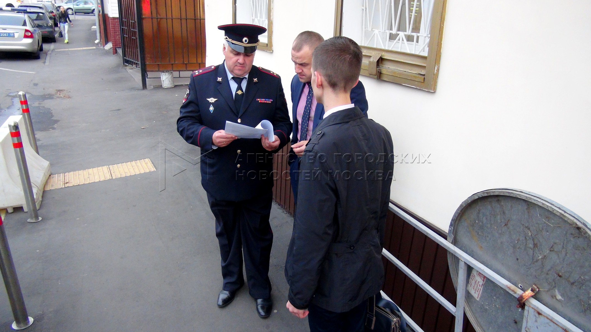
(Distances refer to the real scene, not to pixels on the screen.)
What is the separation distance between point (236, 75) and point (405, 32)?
1.21 metres

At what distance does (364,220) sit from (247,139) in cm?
122

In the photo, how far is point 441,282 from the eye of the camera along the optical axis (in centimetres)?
244

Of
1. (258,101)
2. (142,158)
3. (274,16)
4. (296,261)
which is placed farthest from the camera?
(142,158)

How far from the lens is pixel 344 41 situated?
1.72 meters

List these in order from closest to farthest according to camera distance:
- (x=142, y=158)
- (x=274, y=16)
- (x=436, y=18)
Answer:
(x=436, y=18) → (x=274, y=16) → (x=142, y=158)

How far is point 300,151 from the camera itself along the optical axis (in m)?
2.33

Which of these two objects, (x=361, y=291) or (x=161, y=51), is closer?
(x=361, y=291)

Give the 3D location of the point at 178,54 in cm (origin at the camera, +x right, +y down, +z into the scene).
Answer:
(-311, -296, 1027)

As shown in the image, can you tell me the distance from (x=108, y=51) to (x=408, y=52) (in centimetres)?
1688

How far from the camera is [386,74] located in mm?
2662

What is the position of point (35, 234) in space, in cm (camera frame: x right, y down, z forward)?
(-255, 67, 379)

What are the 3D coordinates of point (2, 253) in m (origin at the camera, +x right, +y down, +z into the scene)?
(-1.86, 0.56, 2.46)

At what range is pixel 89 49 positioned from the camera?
17094mm

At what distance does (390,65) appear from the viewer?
266cm

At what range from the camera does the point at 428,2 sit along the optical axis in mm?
2453

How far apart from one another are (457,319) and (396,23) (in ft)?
6.46

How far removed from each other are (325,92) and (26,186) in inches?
145

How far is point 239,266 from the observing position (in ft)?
9.73

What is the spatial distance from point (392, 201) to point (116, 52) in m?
15.8

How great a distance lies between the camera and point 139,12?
9.37m

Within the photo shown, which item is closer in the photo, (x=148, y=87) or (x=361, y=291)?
(x=361, y=291)

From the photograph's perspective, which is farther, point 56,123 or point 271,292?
point 56,123
